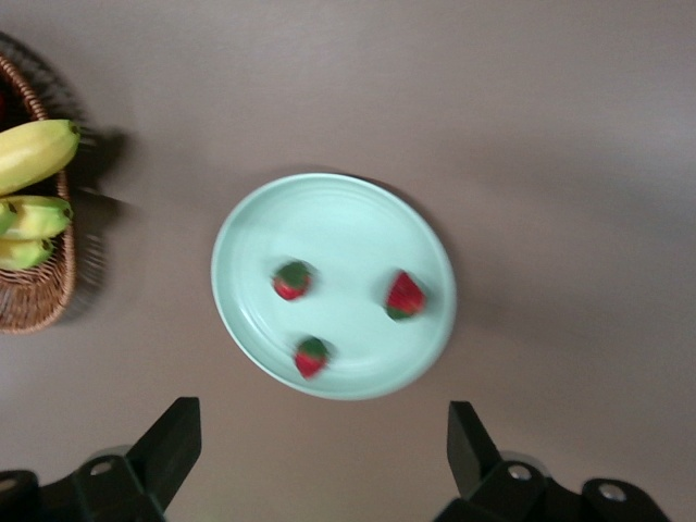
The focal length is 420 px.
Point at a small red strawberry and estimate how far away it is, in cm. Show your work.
Pixel: (310, 353)
Opposite edges: (297, 368), (323, 345)
Apparent span = √((323 - 297)² + (368 - 345)²) = 35 px
Physical span ≈ 3.0 cm
Depth = focal length × physical span / apparent span = 420 × 3.0 / 35 = 36.0 cm
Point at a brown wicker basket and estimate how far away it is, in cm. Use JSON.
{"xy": [35, 294], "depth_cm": 42.0}
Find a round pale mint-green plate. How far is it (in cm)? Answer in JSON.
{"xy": [339, 223], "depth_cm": 34.2}
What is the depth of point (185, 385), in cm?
44.3
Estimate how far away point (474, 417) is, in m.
0.135
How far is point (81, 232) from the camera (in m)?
0.396
